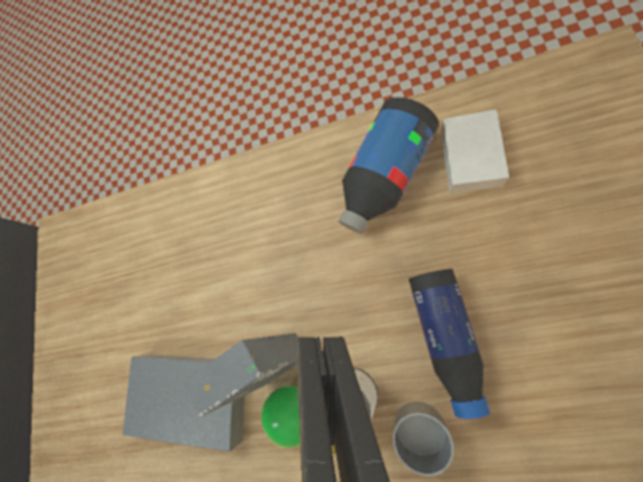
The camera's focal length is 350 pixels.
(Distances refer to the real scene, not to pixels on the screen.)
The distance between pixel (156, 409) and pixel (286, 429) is 0.166 metres.
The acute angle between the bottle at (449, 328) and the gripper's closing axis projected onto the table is 79 deg.
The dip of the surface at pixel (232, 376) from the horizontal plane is 0 deg.
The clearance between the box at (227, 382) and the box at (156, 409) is 0.011 metres.
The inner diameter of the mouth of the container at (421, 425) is 0.046 metres.
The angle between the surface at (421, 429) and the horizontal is 0 deg.
